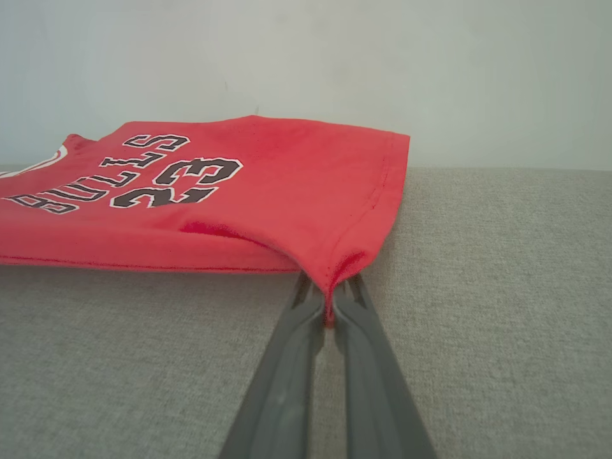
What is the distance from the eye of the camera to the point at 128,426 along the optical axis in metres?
0.122

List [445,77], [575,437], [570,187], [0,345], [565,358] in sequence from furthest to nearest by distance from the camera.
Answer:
[445,77] → [570,187] → [0,345] → [565,358] → [575,437]

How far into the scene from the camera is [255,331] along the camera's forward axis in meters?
0.148

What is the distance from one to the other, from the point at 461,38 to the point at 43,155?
646 millimetres

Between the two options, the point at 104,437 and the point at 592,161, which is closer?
the point at 104,437

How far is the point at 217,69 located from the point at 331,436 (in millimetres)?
410

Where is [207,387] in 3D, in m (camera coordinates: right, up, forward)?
(-0.041, -0.065, 0.130)

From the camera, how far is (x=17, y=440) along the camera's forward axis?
124 mm

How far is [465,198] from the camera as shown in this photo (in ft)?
0.722

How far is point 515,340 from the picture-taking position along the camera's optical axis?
0.126 metres

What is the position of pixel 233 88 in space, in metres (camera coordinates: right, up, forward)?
(-0.088, 0.172, 0.409)

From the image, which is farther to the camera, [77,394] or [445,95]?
[445,95]

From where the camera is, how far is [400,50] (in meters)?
0.332

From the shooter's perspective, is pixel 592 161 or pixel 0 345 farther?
pixel 592 161

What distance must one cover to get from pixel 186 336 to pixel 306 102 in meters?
0.322

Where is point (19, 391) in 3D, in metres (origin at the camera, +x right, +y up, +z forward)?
(-0.127, -0.072, 0.141)

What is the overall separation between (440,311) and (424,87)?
290mm

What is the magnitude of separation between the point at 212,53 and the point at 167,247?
318 mm

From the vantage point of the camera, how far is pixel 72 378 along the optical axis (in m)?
0.142

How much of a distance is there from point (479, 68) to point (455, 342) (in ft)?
1.024

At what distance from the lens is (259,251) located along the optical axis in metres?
0.145

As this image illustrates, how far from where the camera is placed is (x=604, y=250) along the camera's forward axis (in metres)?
0.162

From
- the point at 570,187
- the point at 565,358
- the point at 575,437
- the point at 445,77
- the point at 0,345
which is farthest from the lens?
the point at 445,77
